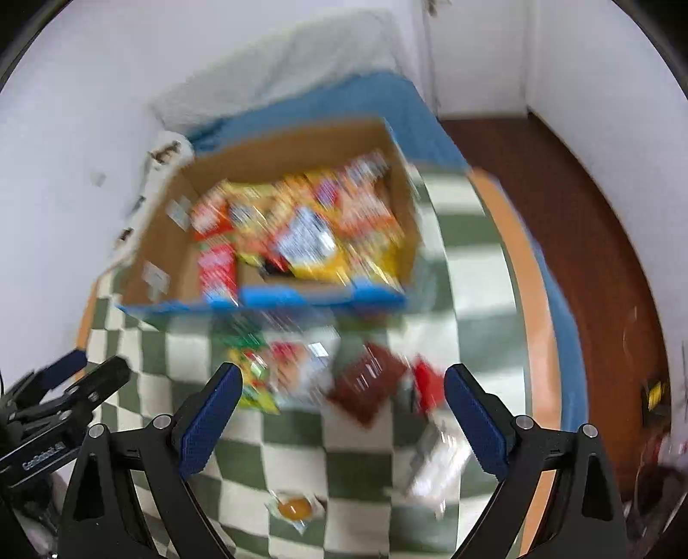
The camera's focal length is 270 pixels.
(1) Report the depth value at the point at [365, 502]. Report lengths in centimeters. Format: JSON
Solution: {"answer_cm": 26.1}
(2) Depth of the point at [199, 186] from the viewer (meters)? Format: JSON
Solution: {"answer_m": 0.414}
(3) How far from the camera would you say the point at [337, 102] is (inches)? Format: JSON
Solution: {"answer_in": 47.5}
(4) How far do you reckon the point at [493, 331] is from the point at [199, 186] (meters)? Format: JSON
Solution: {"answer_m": 0.532}
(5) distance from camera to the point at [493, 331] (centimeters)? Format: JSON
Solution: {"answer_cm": 28.8}
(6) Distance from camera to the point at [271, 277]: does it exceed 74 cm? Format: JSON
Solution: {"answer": false}
